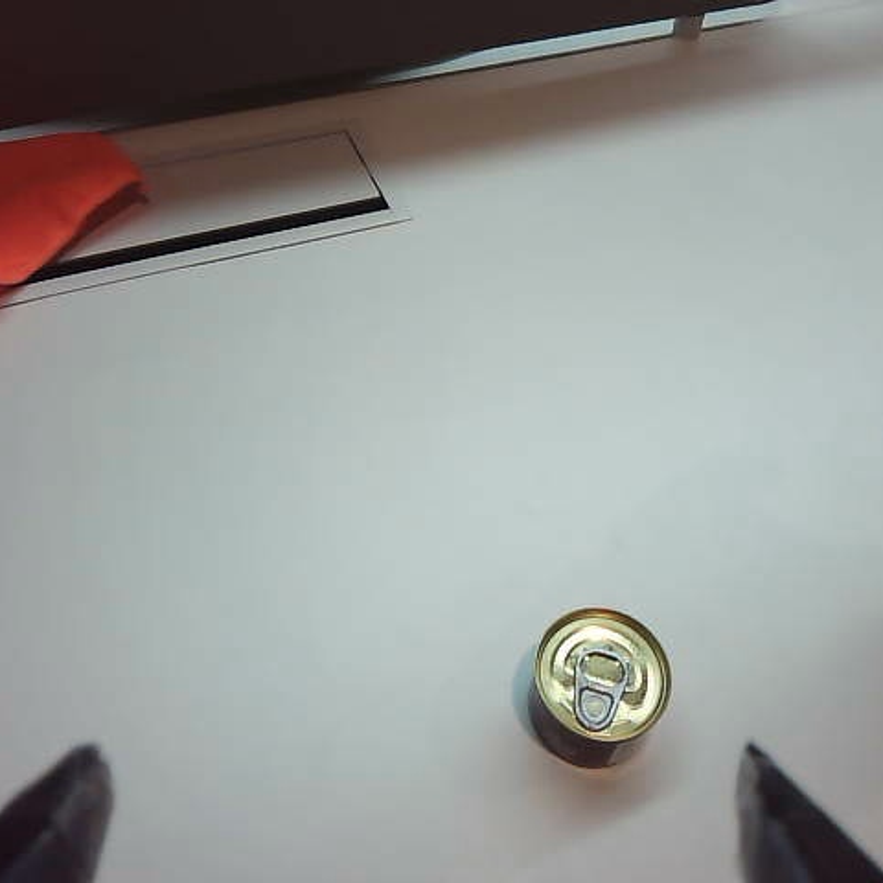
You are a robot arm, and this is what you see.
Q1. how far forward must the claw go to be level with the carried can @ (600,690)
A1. 17.4 cm

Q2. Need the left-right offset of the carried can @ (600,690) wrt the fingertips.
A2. right 4.7 cm

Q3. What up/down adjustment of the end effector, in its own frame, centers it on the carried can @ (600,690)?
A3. down 16.2 cm

